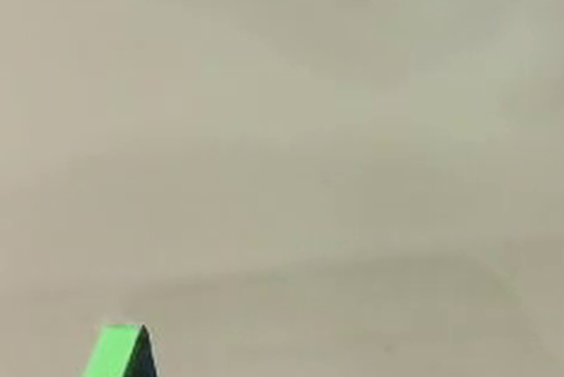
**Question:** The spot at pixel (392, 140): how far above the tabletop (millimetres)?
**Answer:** Approximately 0mm.

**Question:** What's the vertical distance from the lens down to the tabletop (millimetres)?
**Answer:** Approximately 480mm.

